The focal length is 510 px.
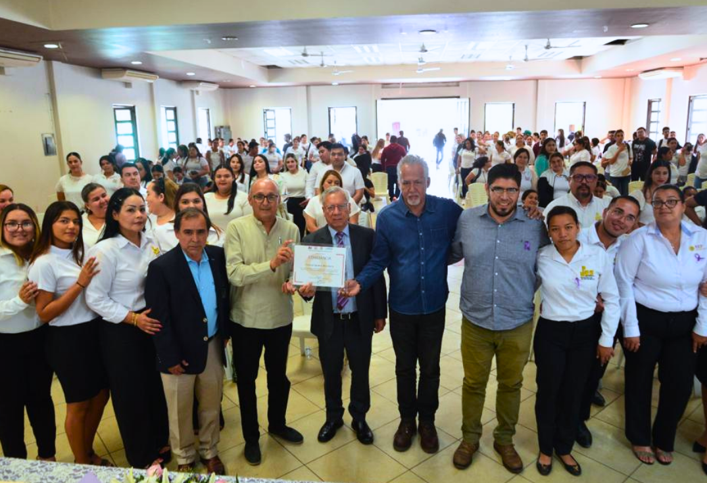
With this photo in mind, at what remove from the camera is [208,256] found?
2.79 meters

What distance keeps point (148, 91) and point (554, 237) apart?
541 inches

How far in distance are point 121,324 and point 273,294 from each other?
31.6 inches

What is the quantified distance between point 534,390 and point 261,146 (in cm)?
1355

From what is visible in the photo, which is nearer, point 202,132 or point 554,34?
point 554,34

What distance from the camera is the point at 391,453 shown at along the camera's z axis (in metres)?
3.19

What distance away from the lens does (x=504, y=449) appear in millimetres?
3042

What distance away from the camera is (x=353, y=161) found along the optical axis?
8.74 metres

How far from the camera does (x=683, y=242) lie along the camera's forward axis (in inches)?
110

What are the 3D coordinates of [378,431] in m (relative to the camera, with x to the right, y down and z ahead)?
(0.17, 1.27, 3.43)

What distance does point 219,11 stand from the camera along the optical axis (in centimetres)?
613

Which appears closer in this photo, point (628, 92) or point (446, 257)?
point (446, 257)

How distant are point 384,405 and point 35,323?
230 cm

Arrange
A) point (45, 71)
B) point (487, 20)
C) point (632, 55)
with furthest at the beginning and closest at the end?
point (632, 55) > point (45, 71) > point (487, 20)

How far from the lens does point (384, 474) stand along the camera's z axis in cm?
299

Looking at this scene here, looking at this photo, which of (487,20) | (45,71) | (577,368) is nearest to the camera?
(577,368)

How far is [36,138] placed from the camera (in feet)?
32.6

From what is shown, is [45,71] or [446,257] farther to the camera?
[45,71]

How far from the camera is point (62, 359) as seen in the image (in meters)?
2.70

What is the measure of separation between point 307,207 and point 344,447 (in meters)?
2.36

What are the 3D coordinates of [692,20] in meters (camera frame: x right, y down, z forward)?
(4.45, -2.91, 6.58)

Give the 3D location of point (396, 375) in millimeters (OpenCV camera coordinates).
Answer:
(267, 822, 3149)

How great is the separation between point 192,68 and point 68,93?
8.92 feet
